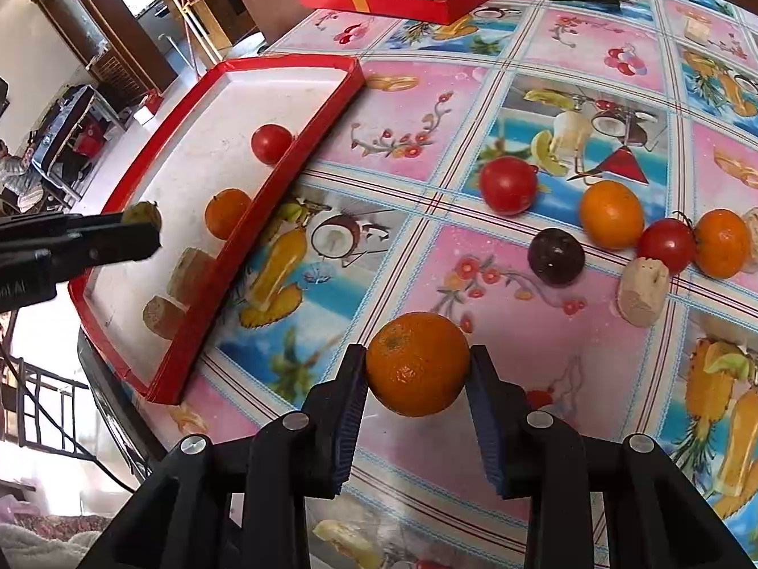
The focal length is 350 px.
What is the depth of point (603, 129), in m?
0.20
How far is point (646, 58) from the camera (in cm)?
22.3
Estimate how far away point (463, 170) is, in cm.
20.8
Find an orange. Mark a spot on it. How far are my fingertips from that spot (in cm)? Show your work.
Where the fingertips would meet: pixel (417, 360), depth ≈ 12.9 cm
Orange: pixel (418, 371), depth ≈ 10.1 cm
Forward = object depth − fingertip depth = 10.1 − 12.9 = -2.8 cm
Right of the fingertips ≈ 0.0 cm
Down from the fingertips ≈ -0.5 cm
Total distance = √(forward² + right² + down²) = √((-2.8)² + 0.0² + (-0.5)²) = 2.8 cm
